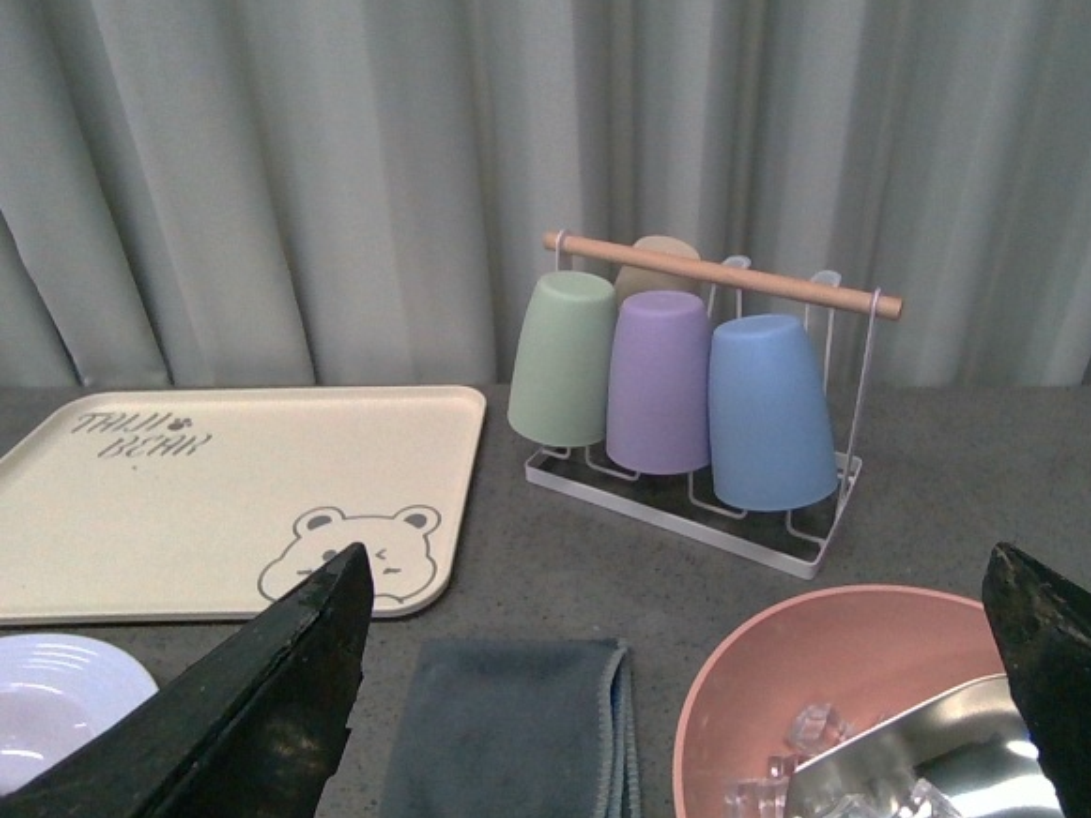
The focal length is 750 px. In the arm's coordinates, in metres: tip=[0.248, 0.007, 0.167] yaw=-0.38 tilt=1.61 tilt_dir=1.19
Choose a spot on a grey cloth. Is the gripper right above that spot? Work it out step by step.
Grey cloth: at (515, 738)
Going straight down, the gripper lands: below the picture
Offset right in the picture: about -0.059 m
Offset up in the picture: about 0.176 m
Picture right, in the arm's axes = (cos(yaw), sin(yaw)) = (cos(-0.38), sin(-0.38)) = (0.929, -0.371)
Picture up, in the arm's axes = (-sin(yaw), cos(yaw)) = (0.371, 0.929)
Move = offset right * picture right + offset up * picture up = -0.059 * (0.929, -0.371) + 0.176 * (0.371, 0.929) = (0.010, 0.185) m
Target = tip + move = (0.248, 0.007) + (0.010, 0.185) = (0.258, 0.192) m
Distance to move = sqrt(0.010^2 + 0.185^2) = 0.185 m
Lined up (within 0.02 m)? 0.185 >= 0.02, so no
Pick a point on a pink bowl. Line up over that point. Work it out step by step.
Pink bowl: at (874, 650)
Going straight down, the gripper lands: below the picture
Offset right in the picture: about 0.113 m
Offset up in the picture: about 0.173 m
Picture right, in the arm's axes = (cos(yaw), sin(yaw)) = (cos(-0.38), sin(-0.38)) = (0.929, -0.371)
Picture up, in the arm's axes = (-sin(yaw), cos(yaw)) = (0.371, 0.929)
Move = offset right * picture right + offset up * picture up = 0.113 * (0.929, -0.371) + 0.173 * (0.371, 0.929) = (0.169, 0.119) m
Target = tip + move = (0.248, 0.007) + (0.169, 0.119) = (0.417, 0.126) m
Distance to move = sqrt(0.169^2 + 0.119^2) = 0.207 m
Already lined up (within 0.02 m)? 0.207 >= 0.02, so no
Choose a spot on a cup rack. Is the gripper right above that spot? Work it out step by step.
Cup rack: at (678, 503)
Going straight down, the gripper lands: below the picture
Offset right in the picture: about 0.040 m
Offset up in the picture: about 0.362 m
Picture right, in the arm's axes = (cos(yaw), sin(yaw)) = (cos(-0.38), sin(-0.38)) = (0.929, -0.371)
Picture up, in the arm's axes = (-sin(yaw), cos(yaw)) = (0.371, 0.929)
Move = offset right * picture right + offset up * picture up = 0.040 * (0.929, -0.371) + 0.362 * (0.371, 0.929) = (0.171, 0.321) m
Target = tip + move = (0.248, 0.007) + (0.171, 0.321) = (0.419, 0.328) m
Distance to move = sqrt(0.171^2 + 0.321^2) = 0.364 m
Lined up (within 0.02 m)? 0.364 >= 0.02, so no
